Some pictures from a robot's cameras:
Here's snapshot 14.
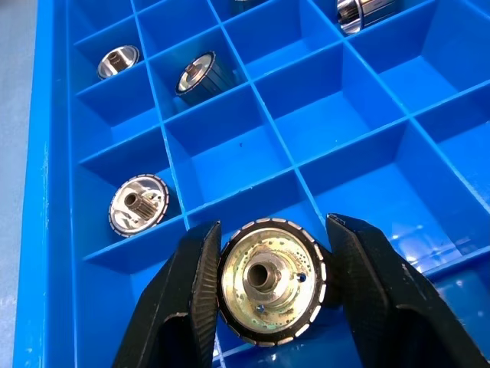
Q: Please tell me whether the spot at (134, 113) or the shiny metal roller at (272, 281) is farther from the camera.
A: spot at (134, 113)
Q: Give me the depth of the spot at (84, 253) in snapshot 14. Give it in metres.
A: 0.135
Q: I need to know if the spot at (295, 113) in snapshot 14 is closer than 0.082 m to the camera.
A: no
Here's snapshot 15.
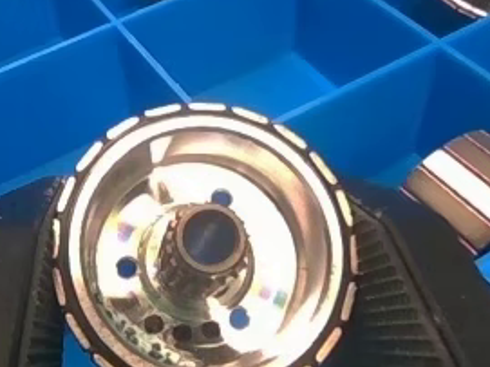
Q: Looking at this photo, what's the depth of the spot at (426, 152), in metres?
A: 0.186
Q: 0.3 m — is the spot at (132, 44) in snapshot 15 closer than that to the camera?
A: yes
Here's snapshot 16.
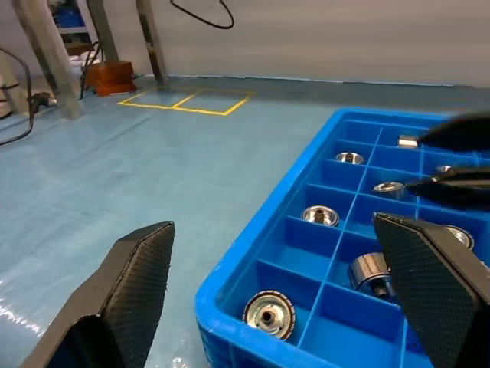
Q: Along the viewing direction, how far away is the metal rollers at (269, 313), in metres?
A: 0.209
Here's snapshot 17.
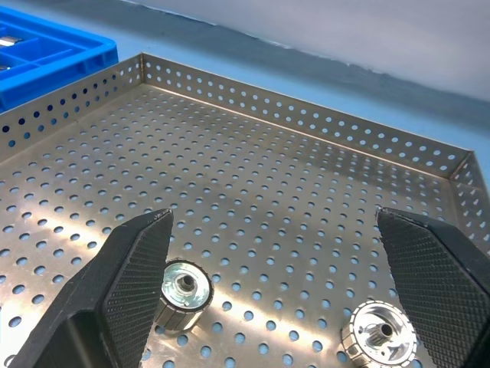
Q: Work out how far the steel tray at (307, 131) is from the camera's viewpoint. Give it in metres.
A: 0.387
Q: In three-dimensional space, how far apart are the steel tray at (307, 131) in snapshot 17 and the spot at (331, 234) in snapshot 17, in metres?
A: 0.164
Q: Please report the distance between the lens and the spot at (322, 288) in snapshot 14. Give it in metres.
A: 0.089
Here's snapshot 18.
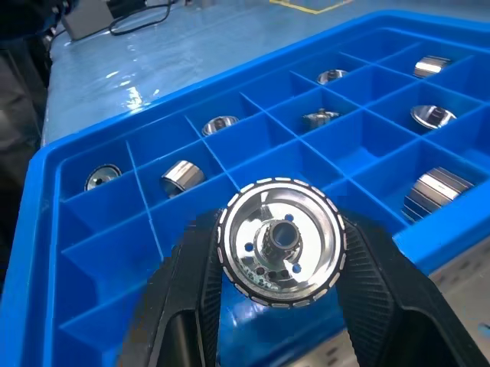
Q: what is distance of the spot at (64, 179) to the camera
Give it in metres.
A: 0.227
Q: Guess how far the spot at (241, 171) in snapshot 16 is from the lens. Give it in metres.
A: 0.433
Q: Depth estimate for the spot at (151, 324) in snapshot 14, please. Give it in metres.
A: 0.062
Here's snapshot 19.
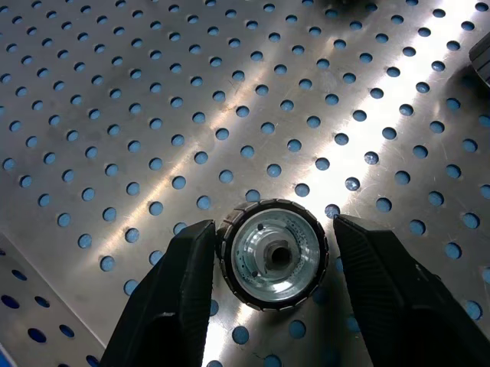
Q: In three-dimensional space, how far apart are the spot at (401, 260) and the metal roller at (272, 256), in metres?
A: 0.041
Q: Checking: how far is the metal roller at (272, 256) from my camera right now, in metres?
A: 0.102
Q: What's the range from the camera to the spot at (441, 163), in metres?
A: 0.132
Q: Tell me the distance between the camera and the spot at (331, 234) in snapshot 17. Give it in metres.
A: 0.269
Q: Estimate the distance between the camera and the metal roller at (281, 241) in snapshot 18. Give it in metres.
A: 0.080
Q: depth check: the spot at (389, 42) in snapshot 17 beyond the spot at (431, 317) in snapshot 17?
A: yes
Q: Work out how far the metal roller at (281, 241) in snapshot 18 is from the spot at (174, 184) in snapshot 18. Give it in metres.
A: 0.139
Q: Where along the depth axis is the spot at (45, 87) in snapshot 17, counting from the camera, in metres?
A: 0.292
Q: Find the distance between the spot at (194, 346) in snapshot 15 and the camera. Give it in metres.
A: 0.080
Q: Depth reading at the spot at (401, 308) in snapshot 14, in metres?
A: 0.061
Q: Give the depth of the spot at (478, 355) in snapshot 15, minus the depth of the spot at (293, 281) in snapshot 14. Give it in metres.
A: -0.023
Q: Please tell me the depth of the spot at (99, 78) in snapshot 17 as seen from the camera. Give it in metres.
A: 0.344
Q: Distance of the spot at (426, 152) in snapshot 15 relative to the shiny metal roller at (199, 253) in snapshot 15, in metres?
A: 0.118
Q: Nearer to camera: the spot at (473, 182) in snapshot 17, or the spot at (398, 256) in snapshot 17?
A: spot at (398, 256) in snapshot 17
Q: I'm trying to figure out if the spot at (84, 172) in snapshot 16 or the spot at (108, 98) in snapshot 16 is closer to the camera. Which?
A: spot at (84, 172) in snapshot 16
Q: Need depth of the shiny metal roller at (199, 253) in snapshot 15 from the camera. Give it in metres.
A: 0.079
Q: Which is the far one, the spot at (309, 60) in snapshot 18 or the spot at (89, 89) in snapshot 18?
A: spot at (89, 89) in snapshot 18
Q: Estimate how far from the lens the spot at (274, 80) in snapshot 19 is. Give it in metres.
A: 0.156
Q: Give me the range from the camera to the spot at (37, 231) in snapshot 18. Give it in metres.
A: 0.165
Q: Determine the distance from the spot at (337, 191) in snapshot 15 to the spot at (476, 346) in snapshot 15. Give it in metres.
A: 0.022
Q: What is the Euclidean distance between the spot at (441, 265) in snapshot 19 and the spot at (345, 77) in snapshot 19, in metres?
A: 0.099
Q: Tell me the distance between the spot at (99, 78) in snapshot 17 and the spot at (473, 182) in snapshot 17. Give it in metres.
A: 0.419
